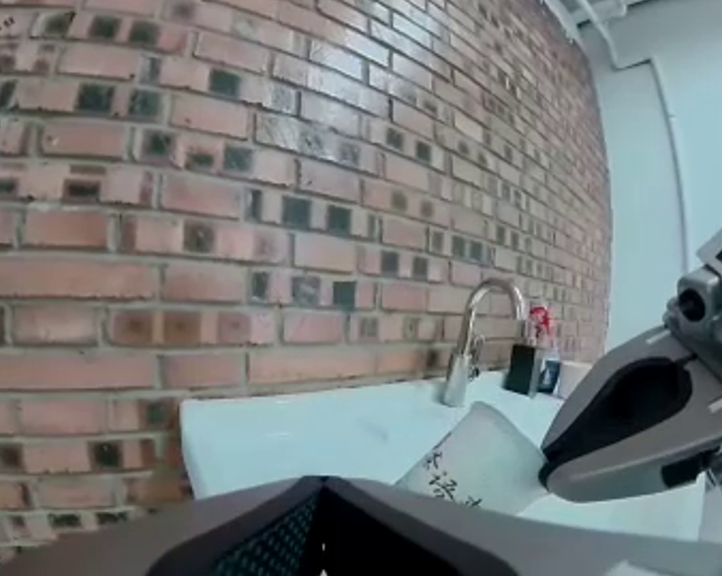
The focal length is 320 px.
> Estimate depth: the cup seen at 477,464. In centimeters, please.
14.9 cm
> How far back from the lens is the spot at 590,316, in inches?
51.9 in
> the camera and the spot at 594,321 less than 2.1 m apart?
yes
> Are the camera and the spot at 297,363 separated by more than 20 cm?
yes
